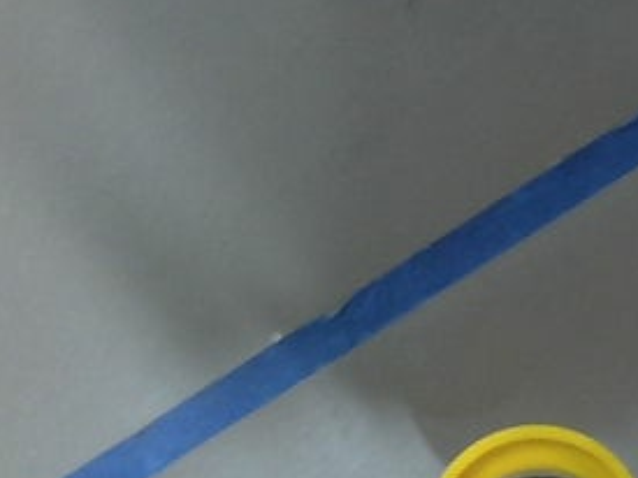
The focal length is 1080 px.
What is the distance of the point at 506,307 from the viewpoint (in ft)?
0.76

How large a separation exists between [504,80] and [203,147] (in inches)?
2.55

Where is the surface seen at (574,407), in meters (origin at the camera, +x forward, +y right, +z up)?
(0.231, 0.056, -0.037)

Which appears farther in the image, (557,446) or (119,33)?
(119,33)

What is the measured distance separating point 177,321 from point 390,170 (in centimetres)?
5.6

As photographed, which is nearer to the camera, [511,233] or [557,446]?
[557,446]

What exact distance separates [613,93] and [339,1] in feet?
0.20

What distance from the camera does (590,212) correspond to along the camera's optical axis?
0.23 metres

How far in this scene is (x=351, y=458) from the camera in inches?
9.31

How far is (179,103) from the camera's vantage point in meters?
0.23

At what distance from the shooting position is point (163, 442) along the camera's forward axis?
0.785ft

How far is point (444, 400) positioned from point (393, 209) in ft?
0.14

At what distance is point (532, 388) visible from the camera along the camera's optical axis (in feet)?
0.76

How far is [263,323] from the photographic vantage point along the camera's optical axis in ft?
0.77

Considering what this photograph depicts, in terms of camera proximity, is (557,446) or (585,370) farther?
(585,370)

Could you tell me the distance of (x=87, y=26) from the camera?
23.2 centimetres

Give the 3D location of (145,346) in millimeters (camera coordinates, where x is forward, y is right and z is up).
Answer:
(237, -37, -23)

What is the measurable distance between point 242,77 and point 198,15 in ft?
0.05

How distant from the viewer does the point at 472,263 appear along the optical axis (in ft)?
0.75

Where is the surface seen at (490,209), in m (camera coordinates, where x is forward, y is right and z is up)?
(0.228, 0.037, 0.006)

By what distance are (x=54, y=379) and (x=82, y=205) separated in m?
0.04
